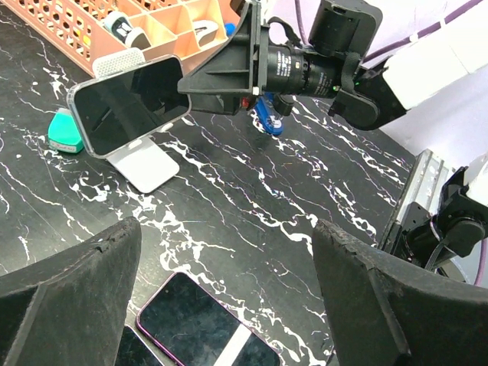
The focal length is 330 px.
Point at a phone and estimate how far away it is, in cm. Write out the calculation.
Position in the image: (125, 103)
Edges: (119, 72), (145, 135)
Apparent size = sqrt((145 - 119)**2 + (135 - 72)**2) = 68 px
Actual size ~ 7.1 cm
Distance = focal length * actual size / apparent size = 330 * 7.1 / 68 = 34.5 cm
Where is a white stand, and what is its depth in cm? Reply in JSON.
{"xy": [140, 161], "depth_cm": 42.1}
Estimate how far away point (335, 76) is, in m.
0.408
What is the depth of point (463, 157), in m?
0.676
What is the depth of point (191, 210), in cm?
41.5
